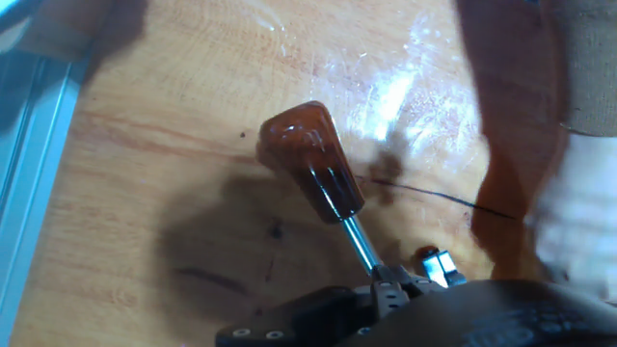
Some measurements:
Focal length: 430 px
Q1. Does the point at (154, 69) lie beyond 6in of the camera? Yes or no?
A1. Yes

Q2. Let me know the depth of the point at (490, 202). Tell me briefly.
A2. I'd say 14.3in.

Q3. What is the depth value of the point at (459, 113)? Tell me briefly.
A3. Close to 14.0in.

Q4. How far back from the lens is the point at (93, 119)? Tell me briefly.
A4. 14.4in.

